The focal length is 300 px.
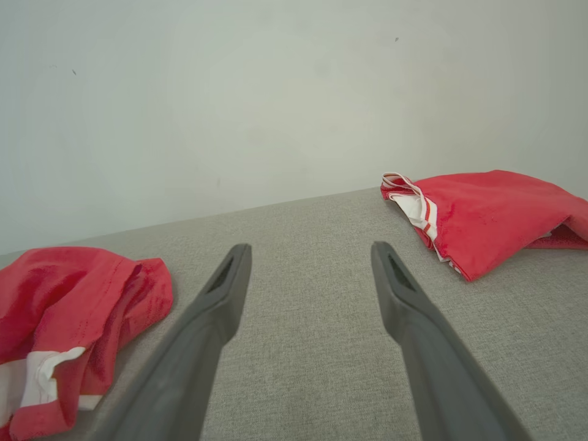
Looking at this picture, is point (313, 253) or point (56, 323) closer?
point (56, 323)

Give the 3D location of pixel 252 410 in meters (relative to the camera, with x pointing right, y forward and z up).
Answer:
(-0.026, 0.181, -0.119)

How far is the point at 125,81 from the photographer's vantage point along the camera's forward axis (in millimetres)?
573

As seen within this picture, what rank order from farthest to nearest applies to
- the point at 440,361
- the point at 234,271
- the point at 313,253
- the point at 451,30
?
the point at 451,30
the point at 313,253
the point at 234,271
the point at 440,361

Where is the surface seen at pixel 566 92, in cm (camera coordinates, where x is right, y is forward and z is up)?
(54.5, 55.5, 25.9)

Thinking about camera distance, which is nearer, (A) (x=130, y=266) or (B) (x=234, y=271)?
(B) (x=234, y=271)

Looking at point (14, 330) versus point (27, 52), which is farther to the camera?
point (27, 52)

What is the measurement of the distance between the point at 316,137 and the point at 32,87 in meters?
0.520

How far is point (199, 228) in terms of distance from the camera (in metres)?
0.426

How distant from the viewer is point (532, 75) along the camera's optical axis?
21.49 inches

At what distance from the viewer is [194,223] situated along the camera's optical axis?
0.448 meters

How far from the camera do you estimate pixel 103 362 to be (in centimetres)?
21.2

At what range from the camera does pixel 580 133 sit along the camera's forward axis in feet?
1.916

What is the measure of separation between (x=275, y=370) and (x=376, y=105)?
52.8 centimetres

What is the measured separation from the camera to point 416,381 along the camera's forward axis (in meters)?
0.067

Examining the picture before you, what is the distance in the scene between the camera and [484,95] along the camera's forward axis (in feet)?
1.852

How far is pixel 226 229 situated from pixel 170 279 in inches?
4.91

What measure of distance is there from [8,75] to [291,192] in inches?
21.47

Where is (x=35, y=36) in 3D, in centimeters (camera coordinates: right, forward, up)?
(-43.7, 54.6, 31.2)

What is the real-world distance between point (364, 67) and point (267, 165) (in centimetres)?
25.9

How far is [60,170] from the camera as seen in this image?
2.103ft

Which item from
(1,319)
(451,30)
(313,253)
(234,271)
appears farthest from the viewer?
(451,30)

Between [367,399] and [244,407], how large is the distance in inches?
3.06
